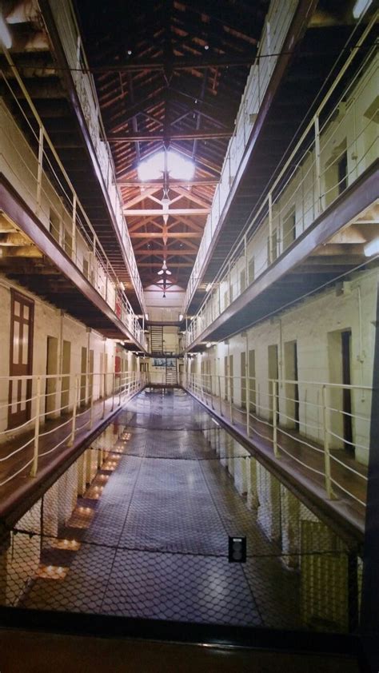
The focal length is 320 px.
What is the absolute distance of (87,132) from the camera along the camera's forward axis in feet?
15.1

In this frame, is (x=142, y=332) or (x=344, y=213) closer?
(x=344, y=213)

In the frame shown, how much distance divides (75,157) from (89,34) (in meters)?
2.46

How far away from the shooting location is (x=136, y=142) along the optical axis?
8.34 m

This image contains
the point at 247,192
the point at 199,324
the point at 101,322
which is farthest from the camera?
the point at 199,324

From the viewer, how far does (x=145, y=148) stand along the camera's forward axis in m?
8.95

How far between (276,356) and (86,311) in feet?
13.9

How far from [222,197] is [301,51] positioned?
4.77 meters

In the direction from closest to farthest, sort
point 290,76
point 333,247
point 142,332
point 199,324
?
point 333,247 → point 290,76 → point 199,324 → point 142,332

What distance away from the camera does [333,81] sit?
383 centimetres

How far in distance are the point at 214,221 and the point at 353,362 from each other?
6808 mm

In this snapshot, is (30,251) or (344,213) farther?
(30,251)

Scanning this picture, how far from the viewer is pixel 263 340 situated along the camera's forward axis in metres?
7.22

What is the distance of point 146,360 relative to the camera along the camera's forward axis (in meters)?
25.4

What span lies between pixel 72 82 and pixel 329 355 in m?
4.80

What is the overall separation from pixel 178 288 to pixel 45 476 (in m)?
20.5

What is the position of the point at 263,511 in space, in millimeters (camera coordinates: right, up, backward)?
(1190, -2825, -5086)

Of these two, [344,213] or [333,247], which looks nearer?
[344,213]

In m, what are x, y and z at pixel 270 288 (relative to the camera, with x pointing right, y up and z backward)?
(1.15, 0.68, -4.50)

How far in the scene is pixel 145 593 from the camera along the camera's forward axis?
3.12m

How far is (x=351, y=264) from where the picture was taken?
3.46m

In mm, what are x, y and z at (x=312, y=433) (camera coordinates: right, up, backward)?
(1822, -1442, -4691)

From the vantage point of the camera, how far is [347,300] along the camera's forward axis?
3.95m
